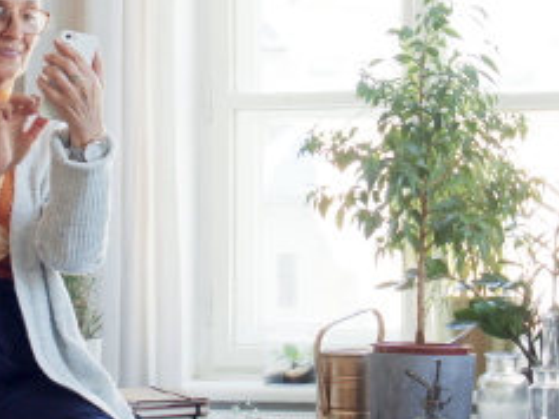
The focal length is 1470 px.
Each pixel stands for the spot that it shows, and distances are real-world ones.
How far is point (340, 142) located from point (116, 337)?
0.63m

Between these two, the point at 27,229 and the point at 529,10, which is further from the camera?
the point at 529,10

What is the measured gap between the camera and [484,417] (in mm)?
2485

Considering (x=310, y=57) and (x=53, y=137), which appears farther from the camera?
(x=310, y=57)

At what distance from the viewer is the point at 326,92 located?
3448 mm

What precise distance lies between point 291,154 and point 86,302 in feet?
2.54

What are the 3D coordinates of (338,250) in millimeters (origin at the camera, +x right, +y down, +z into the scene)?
(138, 97, 3478)

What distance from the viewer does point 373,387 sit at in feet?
8.27

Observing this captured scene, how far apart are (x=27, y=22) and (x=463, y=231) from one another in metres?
0.90

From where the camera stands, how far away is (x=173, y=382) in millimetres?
3131

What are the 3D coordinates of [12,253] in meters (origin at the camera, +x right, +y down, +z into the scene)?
(-0.43, 0.07, 2.36)

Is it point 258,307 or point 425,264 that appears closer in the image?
point 425,264

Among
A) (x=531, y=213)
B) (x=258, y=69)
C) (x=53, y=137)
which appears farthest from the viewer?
(x=258, y=69)

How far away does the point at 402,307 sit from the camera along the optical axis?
3.36 m

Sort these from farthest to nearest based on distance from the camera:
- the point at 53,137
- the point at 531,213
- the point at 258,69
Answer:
the point at 258,69, the point at 531,213, the point at 53,137

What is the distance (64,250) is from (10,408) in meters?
0.26

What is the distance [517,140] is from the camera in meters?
3.37

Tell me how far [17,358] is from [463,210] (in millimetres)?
943

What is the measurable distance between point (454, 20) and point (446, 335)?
74 cm

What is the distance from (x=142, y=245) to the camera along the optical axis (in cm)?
314

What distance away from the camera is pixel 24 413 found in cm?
226

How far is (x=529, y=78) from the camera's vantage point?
342 cm

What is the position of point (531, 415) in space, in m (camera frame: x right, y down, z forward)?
(0.42, 0.34, 2.45)
